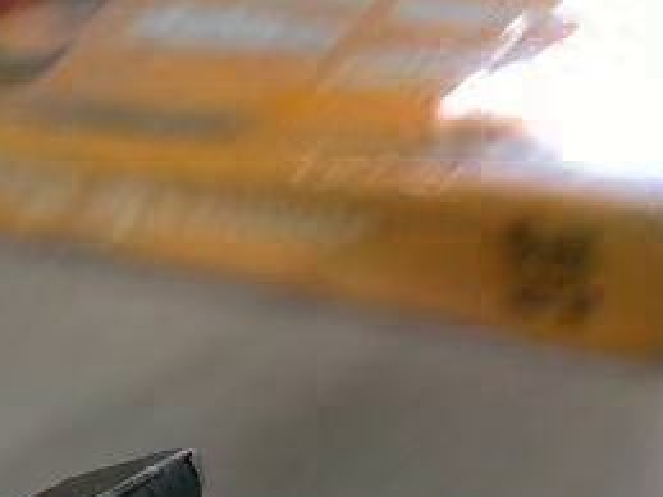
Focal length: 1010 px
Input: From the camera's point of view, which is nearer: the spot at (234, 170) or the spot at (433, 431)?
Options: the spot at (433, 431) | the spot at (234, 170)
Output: the spot at (433, 431)
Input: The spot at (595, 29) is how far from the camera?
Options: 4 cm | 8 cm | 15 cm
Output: 15 cm
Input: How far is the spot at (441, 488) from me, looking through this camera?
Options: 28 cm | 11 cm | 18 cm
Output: 11 cm
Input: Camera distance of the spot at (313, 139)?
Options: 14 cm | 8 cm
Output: 14 cm
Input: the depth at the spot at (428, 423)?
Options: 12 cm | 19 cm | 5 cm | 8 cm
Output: 12 cm
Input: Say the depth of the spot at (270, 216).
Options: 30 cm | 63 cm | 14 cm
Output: 14 cm
